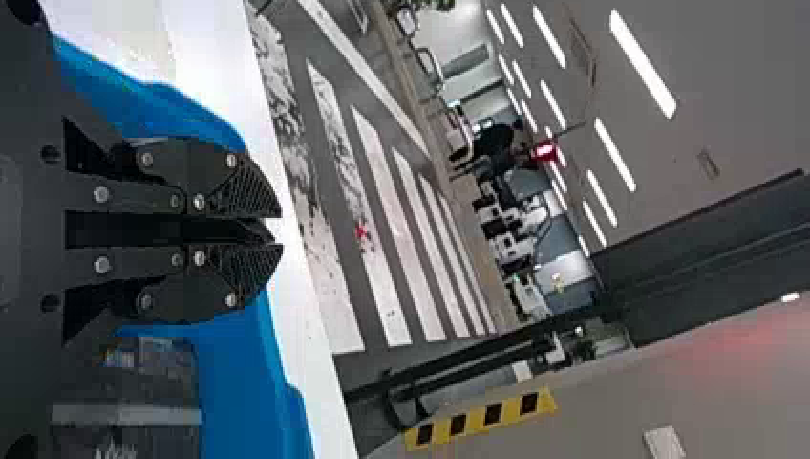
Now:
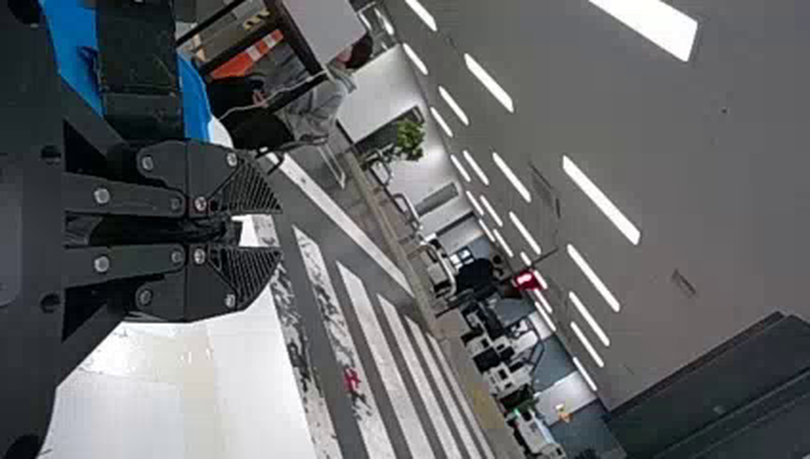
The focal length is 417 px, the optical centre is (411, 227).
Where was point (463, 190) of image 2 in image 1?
[495, 53]
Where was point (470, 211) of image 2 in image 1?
[500, 79]
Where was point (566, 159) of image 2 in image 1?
[614, 15]
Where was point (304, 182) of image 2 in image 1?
[324, 20]
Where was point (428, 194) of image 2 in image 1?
[457, 55]
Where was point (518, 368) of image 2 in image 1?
[523, 239]
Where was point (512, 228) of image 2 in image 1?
[541, 99]
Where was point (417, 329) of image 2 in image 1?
[428, 187]
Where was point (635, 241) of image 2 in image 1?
[669, 114]
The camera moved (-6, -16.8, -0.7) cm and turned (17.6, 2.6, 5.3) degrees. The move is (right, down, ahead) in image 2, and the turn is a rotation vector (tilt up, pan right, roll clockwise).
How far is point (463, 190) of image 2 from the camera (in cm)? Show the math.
In image 1: (495, 53)
Lens distortion: small
With the camera's turn undone = (495, 53) rotated by (-17.6, -2.6, -5.3) degrees = (460, 185)
Disparity in y = 185 − 190 = -5 px, too small to triangulate
Depth by eye ≈ 873.4 cm
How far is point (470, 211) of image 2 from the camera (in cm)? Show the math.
In image 1: (500, 79)
Lens distortion: small
With the camera's turn undone = (500, 79) rotated by (-17.6, -2.6, -5.3) degrees = (468, 207)
Disparity in y = 207 − 211 = -4 px, too small to triangulate
Depth by eye ≈ 876.8 cm
